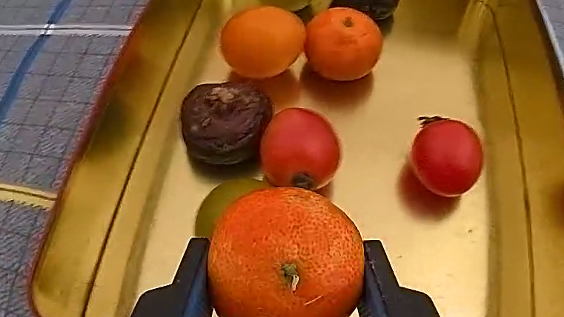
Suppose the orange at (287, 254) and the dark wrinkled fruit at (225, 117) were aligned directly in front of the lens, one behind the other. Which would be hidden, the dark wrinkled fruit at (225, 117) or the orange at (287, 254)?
the dark wrinkled fruit

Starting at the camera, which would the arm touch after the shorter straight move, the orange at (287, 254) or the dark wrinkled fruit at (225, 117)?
the orange

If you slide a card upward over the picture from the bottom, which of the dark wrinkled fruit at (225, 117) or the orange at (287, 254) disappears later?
the dark wrinkled fruit

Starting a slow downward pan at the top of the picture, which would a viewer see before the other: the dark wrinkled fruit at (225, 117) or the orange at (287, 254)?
the dark wrinkled fruit

